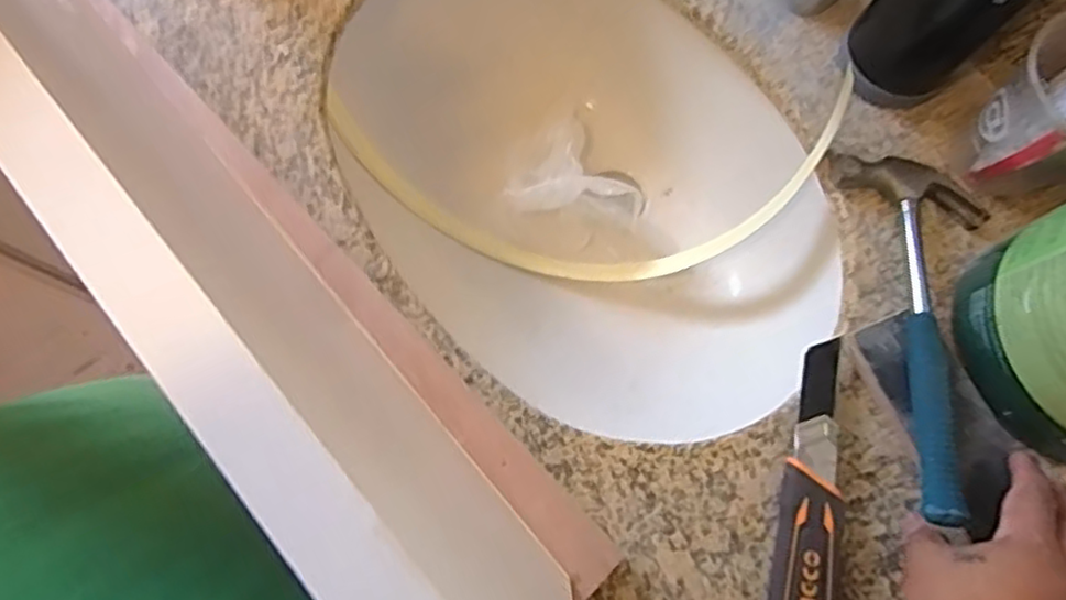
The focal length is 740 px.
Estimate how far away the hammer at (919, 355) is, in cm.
49.0
